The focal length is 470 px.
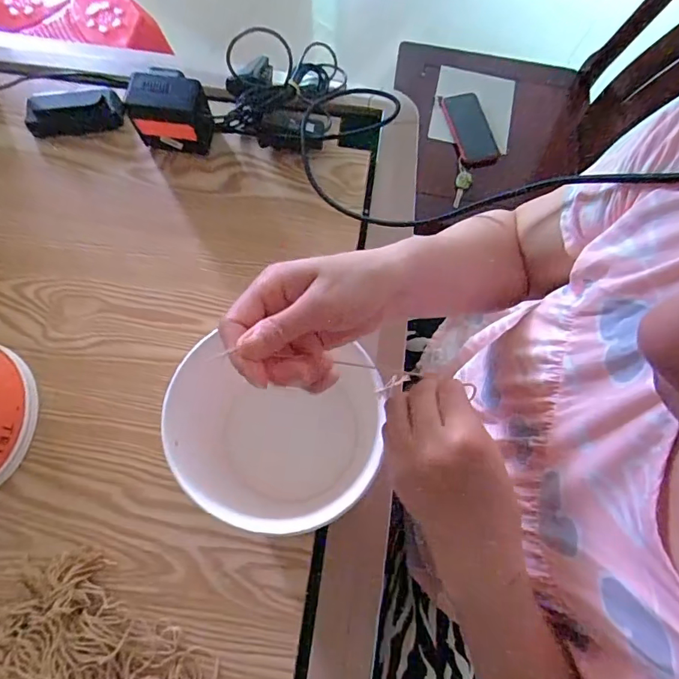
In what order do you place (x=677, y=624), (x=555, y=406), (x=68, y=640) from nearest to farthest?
(x=677, y=624) → (x=555, y=406) → (x=68, y=640)

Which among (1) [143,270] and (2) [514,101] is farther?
(2) [514,101]

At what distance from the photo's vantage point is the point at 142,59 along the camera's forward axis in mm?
608

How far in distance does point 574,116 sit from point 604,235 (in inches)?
34.48

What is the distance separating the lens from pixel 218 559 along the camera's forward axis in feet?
1.448

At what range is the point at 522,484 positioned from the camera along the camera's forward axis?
0.359 m

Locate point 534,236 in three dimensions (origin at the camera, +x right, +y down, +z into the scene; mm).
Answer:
(158, -84, 382)

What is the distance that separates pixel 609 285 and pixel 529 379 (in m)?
0.095

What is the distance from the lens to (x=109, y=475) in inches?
18.08

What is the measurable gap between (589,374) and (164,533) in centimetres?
39.0

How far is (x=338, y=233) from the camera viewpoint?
1.760ft

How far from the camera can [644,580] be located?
0.260 metres

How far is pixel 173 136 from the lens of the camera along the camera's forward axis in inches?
21.28

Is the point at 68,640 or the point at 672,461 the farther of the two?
the point at 68,640

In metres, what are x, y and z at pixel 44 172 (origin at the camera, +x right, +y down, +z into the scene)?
(-0.350, -0.199, 0.558)

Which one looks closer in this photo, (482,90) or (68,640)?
(68,640)

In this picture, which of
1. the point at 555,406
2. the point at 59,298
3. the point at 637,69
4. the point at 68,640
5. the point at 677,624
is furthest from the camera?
the point at 637,69

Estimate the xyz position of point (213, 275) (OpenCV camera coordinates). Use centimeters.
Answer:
(-13.9, -7.1, 52.0)

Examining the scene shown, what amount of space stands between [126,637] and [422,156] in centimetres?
90.8

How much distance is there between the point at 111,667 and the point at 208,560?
0.354 feet

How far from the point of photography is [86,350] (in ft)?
1.627

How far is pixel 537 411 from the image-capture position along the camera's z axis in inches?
13.82

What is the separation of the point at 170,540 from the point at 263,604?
0.105 m
